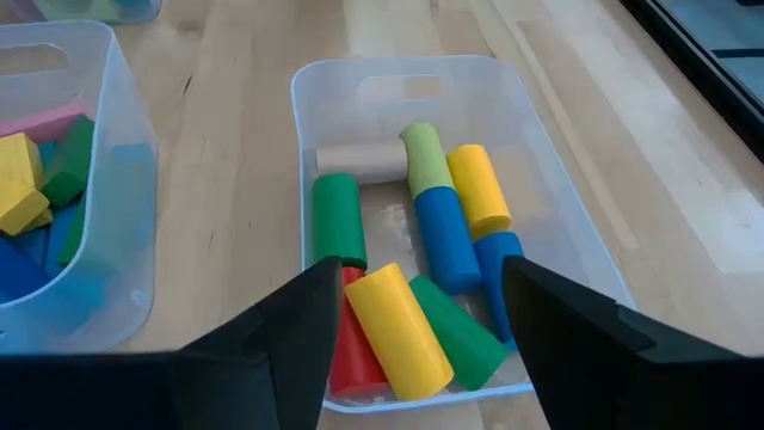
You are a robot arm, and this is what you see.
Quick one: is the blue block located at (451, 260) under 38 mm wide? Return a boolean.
true

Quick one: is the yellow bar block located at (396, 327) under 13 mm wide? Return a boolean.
false

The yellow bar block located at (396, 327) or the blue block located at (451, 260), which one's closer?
The yellow bar block.

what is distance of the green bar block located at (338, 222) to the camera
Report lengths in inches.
I'd estimate 9.0 in.

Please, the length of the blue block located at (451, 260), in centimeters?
around 6.7 cm

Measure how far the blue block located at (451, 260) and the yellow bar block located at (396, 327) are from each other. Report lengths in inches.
Estimated: 2.4 in.

